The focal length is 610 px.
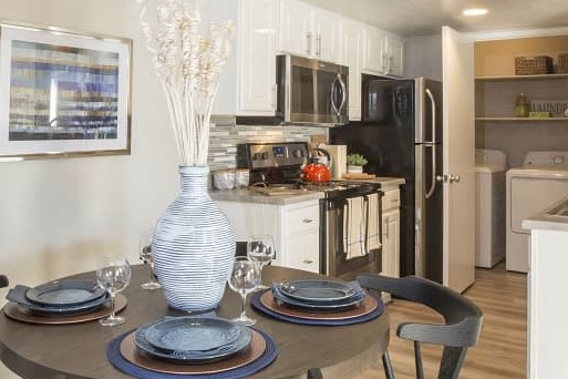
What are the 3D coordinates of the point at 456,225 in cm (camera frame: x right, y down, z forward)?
(137, 28, 475)

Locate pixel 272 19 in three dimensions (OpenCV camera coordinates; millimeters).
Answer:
(-65, -1048, 3735)

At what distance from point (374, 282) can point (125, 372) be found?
985mm

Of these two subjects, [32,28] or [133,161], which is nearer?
[32,28]

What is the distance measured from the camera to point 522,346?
3.55 m

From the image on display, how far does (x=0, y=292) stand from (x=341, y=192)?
203cm

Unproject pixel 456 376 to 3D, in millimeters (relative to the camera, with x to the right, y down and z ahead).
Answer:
(457, 492, 1594)

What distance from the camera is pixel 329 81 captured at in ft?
13.8

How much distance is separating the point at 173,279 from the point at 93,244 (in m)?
1.67

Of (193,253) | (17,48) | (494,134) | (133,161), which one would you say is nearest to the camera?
(193,253)

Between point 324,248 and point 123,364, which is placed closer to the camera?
point 123,364

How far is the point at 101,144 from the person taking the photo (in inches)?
125

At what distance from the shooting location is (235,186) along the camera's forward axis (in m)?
3.89

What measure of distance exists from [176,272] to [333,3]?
2.80m

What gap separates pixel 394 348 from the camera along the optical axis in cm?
356

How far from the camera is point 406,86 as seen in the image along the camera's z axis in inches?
180

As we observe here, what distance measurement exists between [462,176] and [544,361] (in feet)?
8.26

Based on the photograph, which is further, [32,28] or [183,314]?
[32,28]

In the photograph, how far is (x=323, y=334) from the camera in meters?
1.52

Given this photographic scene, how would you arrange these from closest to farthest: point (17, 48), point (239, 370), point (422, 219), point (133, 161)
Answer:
point (239, 370), point (17, 48), point (133, 161), point (422, 219)

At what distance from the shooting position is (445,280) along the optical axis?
15.1 ft

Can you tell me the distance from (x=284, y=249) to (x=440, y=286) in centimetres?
168

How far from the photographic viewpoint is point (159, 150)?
3489 millimetres
